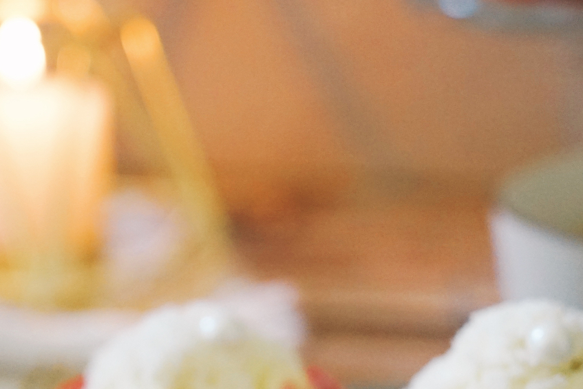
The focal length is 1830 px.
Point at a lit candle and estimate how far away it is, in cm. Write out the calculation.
Position in the image: (28, 155)
Edges: (17, 18), (38, 257)
Size in the image = √((38 − 17)² + (257 − 18)²) = 240 px
Physical size ≈ 8.1 cm
Distance = focal length × physical size ÷ size in the image = 1830 × 8.1 ÷ 240 = 61.8 cm
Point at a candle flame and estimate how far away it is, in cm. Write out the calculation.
Position in the image: (18, 52)
Edges: (19, 17), (19, 86)
Size in the image = 86 − 17 = 69 px
Physical size ≈ 2.2 cm
Distance = focal length × physical size ÷ size in the image = 1830 × 2.2 ÷ 69 = 58.3 cm
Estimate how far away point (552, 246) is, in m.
0.493
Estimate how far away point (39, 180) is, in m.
0.624
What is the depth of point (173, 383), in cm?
44.3
